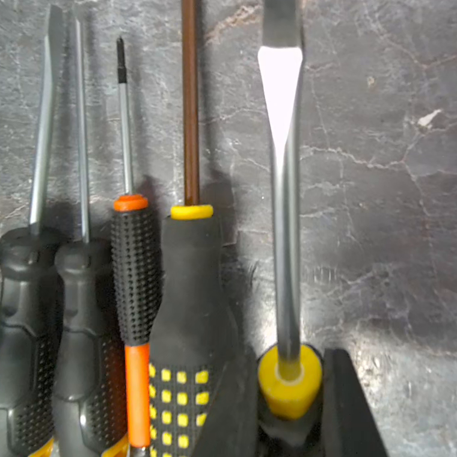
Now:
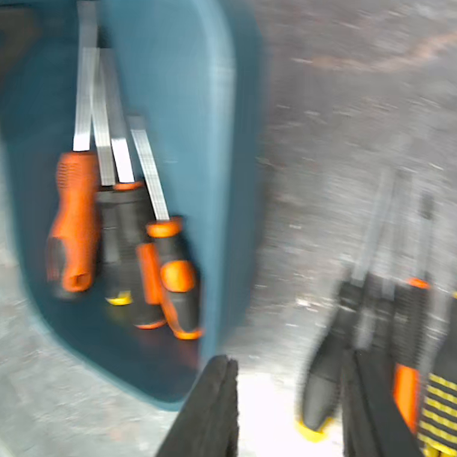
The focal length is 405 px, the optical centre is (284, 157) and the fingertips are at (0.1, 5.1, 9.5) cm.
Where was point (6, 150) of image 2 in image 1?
out of view
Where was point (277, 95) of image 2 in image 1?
out of view
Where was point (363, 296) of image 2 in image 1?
[56, 245]
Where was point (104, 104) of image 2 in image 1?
out of view
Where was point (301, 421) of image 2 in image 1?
out of view
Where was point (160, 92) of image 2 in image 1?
out of view
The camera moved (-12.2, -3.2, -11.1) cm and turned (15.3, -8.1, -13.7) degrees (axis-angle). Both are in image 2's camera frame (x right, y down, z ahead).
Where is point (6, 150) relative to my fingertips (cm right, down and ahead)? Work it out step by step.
Same point in image 1: out of view, so can't triangulate
Estimated depth ≈ 25.6 cm
Right of the camera = (x - centre x) * depth / focal length = (6 - 284) * 25.6 / 405 = -17.6 cm
Down from the camera = (y - centre y) * depth / focal length = (150 - 157) * 25.6 / 405 = -0.4 cm
Offset = (right, down, depth) - fingertips = (-17.6, -0.4, 25.6) - (0.1, 5.1, 9.5) = (-17.7, -5.5, 16.1) cm
Would closing now pinch that exact spot? no
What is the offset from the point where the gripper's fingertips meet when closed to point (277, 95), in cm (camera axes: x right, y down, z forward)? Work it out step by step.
Same point in image 1: out of view, so can't triangulate
Estimated depth ≈ 32.4 cm
Right of the camera ≈ -0.6 cm
Down from the camera ≈ -4.6 cm
Offset = (right, down, depth) - fingertips = (-0.6, -4.6, 32.4) - (0.1, 5.1, 9.5) = (-0.7, -9.7, 22.9) cm
Would closing now pinch that exact spot? no
